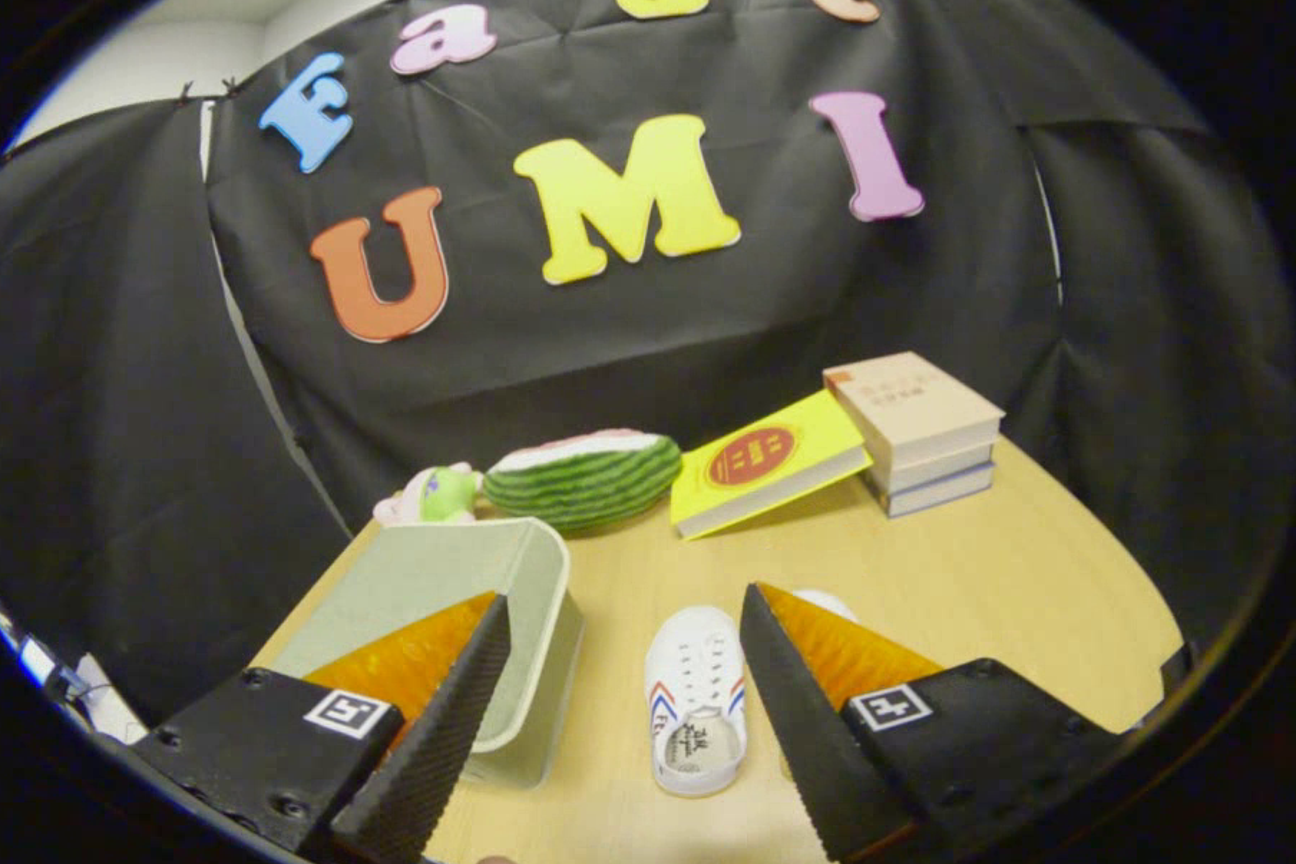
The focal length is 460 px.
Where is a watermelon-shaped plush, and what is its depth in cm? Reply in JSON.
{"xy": [584, 476], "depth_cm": 61.0}
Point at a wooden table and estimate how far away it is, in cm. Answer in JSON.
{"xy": [981, 573], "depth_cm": 35.8}
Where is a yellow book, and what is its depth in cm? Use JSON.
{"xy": [767, 462], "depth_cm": 59.2}
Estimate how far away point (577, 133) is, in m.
0.705
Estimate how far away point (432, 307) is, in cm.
83.5
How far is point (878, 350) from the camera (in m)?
0.811
